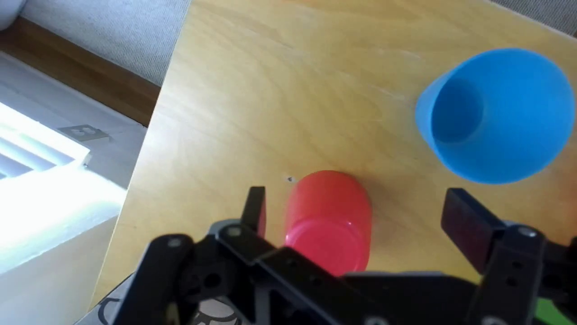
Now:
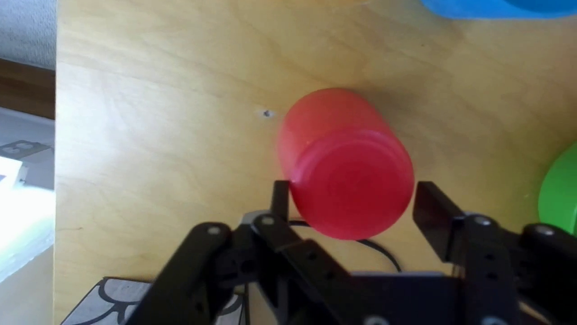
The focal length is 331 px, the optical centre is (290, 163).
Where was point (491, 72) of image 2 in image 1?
hidden
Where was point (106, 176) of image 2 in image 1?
[163, 195]
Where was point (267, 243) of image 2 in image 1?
on the gripper
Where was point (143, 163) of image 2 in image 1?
[192, 192]
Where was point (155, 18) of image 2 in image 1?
[228, 97]
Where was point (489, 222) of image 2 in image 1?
on the gripper
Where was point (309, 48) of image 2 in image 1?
[331, 141]
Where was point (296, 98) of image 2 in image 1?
[313, 173]
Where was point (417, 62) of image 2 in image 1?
[409, 169]
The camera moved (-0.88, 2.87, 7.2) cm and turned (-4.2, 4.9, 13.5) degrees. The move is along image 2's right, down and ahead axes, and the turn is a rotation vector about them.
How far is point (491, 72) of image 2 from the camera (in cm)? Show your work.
In image 1: hidden, so can't triangulate
Depth by eye ~ 21.2 cm
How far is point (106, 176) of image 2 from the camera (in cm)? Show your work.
In image 1: (163, 195)
Lens distortion: small
Corrected for the turn = (163, 195) rotated by (4.2, -4.9, -13.5) degrees = (139, 204)
Shift in x = 139 - 106 = 33 px
Pixels from centre = 139 - 290 = -151 px
Depth = (focal length * move right - pixels from centre * move ahead) / shift = (331 * (-0.88) - (-151) * 7.2) / 33 = (-291.28 - (-1087.2)) / 33 = 795.92 / 33 = 24.1 cm
